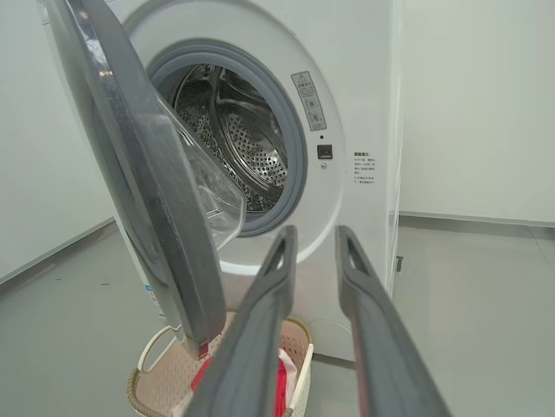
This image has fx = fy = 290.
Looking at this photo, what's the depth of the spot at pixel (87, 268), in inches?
Depth: 44.3 in.
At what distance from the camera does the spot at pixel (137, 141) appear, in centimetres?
It's roughly 16.4 cm from the lens.
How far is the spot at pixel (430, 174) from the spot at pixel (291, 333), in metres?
They're about 0.718 m apart.
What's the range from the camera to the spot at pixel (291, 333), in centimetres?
Around 54.1 cm.
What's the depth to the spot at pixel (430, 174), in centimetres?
The camera is 92.8 cm from the spot at pixel (430, 174).
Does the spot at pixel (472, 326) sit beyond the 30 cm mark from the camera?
yes
